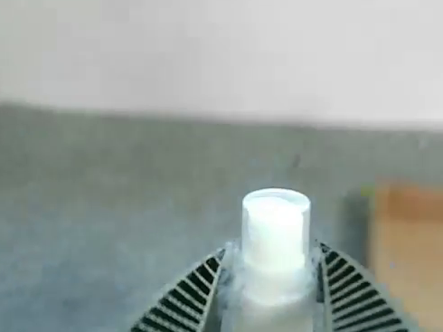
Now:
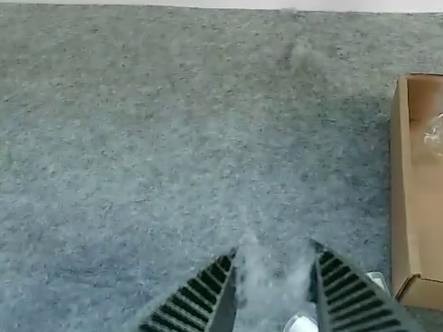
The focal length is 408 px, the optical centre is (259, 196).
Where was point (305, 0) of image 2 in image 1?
[305, 117]
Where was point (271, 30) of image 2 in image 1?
[281, 140]
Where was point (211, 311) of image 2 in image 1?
on the gripper
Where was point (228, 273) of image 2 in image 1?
on the gripper
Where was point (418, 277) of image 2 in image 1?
hidden
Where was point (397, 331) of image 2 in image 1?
on the gripper
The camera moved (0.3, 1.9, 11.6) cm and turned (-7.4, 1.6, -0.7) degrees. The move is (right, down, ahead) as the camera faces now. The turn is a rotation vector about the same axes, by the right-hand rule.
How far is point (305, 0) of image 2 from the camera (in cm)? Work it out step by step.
Same point in image 1: (305, 117)
Lens distortion: small
Corrected for the turn = (305, 117) rotated by (7.4, -1.6, 0.7) degrees = (296, 61)
Disparity in y = 61 - 0 = 61 px
Pixels from centre = 61 - 196 = -135 px
Depth = (focal length * move down - pixels from centre * move ahead) / disparity = (408 * 1.9 - (-135) * 11.6) / 61 = (775.2 - (-1566)) / 61 = 2341.2 / 61 = 38.4 cm
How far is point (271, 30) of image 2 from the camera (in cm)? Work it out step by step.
Same point in image 1: (281, 140)
Lens distortion: small
Corrected for the turn = (281, 140) rotated by (7.4, -1.6, 0.7) degrees = (271, 85)
Disparity in y = 85 - 30 = 55 px
Pixels from centre = 85 - 196 = -111 px
Depth = (focal length * move down - pixels from centre * move ahead) / disparity = (408 * 1.9 - (-111) * 11.6) / 55 = (775.2 - (-1287.6)) / 55 = 2062.8 / 55 = 37.5 cm
